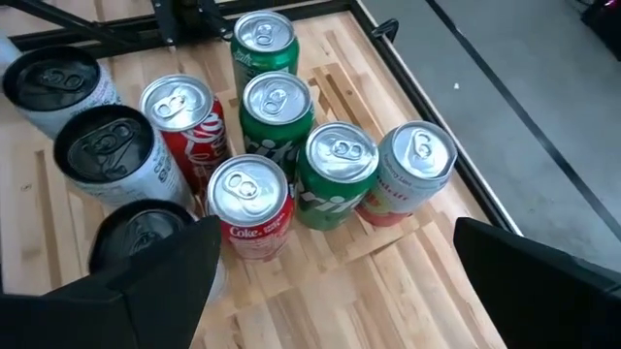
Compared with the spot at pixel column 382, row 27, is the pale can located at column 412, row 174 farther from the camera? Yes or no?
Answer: no
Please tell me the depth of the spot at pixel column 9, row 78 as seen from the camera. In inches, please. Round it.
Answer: 8 inches
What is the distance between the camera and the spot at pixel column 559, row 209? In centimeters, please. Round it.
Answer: 159 centimeters
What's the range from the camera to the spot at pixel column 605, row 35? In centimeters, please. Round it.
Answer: 223 centimeters
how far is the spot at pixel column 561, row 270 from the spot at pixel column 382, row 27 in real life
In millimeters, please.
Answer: 721 millimeters
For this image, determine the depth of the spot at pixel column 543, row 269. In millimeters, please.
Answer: 71 millimeters
